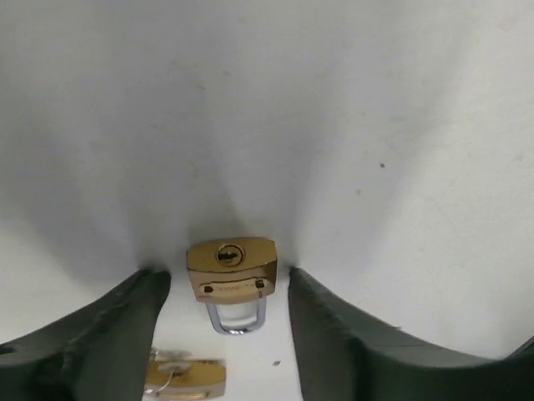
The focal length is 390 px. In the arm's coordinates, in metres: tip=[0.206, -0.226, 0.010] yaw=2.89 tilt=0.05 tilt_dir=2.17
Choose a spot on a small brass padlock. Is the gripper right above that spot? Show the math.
Small brass padlock: at (234, 270)
Spot straight below the gripper: (220, 277)
Error right in the image ≈ 0.004 m
Error up in the image ≈ 0.021 m
Image right, in the arm's axes = (cos(yaw), sin(yaw)) = (cos(2.89), sin(2.89)) = (-0.969, 0.249)
Image up, in the arm's axes = (-sin(yaw), cos(yaw)) = (-0.249, -0.969)
Move = error right × image right + error up × image up = 0.004 × (-0.969, 0.249) + 0.021 × (-0.249, -0.969) = (-0.009, -0.019) m
New position = tip + move = (0.206, -0.226) + (-0.009, -0.019) = (0.197, -0.245) m
Length of the move = √((-0.009)² + (-0.019)²) = 0.021 m
Lined up (within 0.02 m)? 0.021 ≥ 0.02, so no
